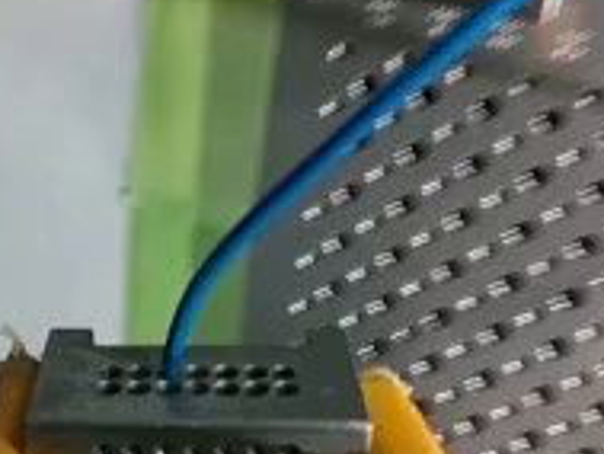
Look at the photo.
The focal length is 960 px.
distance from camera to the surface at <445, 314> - 359 mm
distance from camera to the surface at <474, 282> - 350 mm
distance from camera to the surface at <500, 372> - 360 mm
